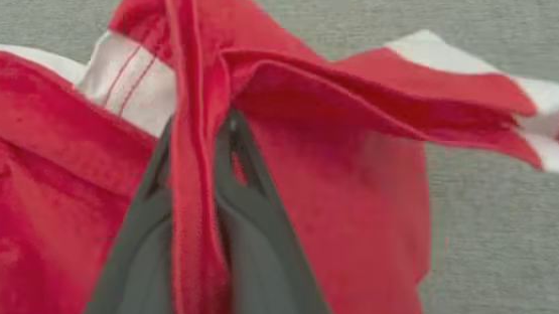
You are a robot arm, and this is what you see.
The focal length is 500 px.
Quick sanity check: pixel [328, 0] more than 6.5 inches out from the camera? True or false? True.
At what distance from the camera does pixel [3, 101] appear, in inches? 6.3
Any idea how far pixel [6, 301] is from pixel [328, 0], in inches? 8.1
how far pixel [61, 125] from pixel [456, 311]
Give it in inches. 6.0
